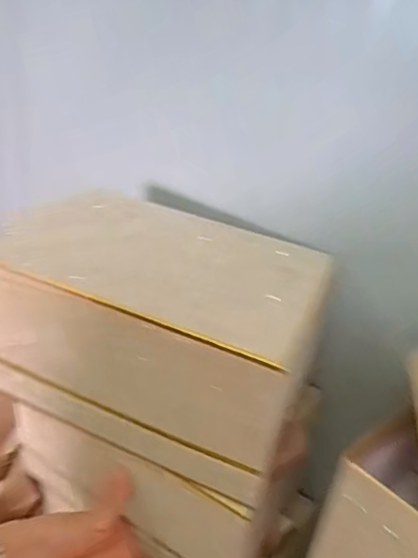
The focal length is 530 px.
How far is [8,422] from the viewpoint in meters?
0.610

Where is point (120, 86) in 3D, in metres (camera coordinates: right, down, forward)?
(-0.180, -0.393, 1.059)

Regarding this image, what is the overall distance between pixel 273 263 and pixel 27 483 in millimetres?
362

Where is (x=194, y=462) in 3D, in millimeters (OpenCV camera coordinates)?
(-11, 136, 402)

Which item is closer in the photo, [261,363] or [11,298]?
[261,363]

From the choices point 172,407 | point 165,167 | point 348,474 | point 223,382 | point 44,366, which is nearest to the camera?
point 348,474

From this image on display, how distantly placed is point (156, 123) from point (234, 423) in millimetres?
954

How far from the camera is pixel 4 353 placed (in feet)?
1.411

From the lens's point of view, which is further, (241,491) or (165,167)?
(165,167)

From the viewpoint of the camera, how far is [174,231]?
0.444 metres

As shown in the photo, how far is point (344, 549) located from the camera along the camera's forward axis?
12.68 inches

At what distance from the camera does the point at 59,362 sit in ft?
1.355

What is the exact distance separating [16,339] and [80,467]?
0.143 metres

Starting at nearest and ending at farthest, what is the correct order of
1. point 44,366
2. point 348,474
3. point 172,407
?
point 348,474 → point 172,407 → point 44,366

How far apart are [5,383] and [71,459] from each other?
98 mm

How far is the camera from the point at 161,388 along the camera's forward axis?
37.6cm

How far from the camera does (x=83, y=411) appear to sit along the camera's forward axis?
42.9 centimetres

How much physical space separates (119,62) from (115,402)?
0.786 m

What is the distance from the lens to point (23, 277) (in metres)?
0.388

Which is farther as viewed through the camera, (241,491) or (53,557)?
(53,557)

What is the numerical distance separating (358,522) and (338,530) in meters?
0.016

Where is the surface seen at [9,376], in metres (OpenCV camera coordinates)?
(-0.164, 0.080, 0.441)

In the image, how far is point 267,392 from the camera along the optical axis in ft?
1.110
